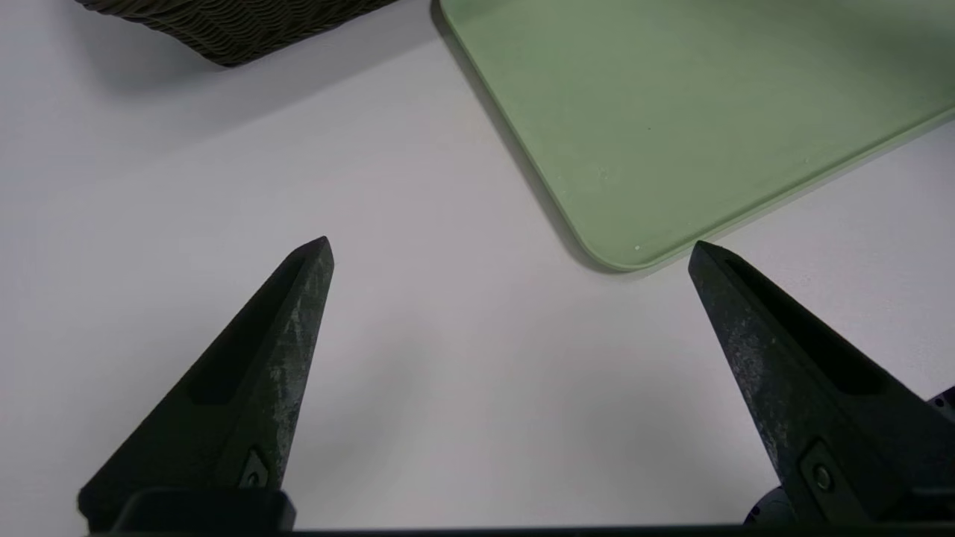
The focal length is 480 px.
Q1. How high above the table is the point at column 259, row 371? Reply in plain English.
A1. The point at column 259, row 371 is 0.217 metres above the table.

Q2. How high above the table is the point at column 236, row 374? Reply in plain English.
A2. Measured up from the table, the point at column 236, row 374 is at 0.219 metres.

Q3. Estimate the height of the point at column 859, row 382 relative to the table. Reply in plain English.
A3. Relative to the table, the height of the point at column 859, row 382 is 0.211 metres.

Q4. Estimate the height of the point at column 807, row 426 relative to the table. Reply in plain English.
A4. Measured up from the table, the point at column 807, row 426 is at 0.206 metres.

